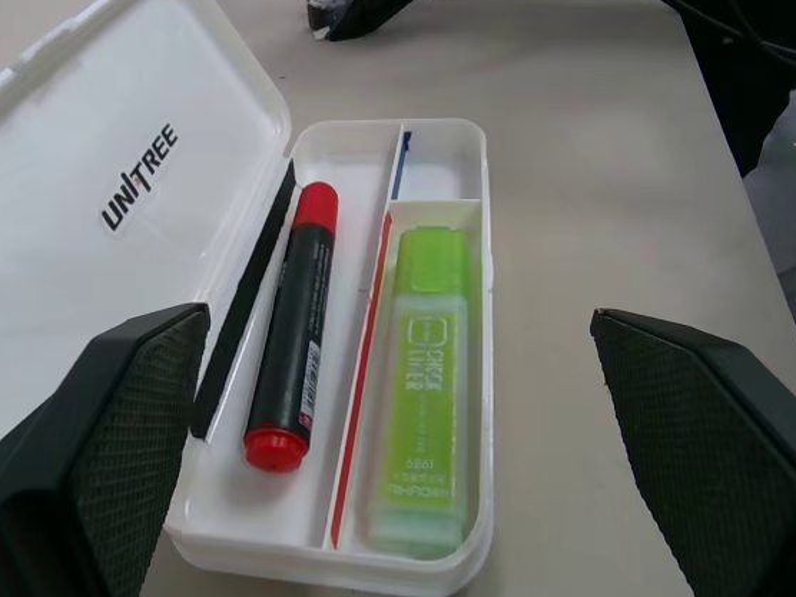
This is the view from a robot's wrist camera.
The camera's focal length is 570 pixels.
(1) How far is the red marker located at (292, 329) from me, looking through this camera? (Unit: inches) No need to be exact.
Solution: Approx. 7 in.
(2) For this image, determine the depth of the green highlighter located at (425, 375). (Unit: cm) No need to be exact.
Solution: Approx. 17 cm.
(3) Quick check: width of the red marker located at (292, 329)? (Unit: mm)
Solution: Approx. 17 mm.
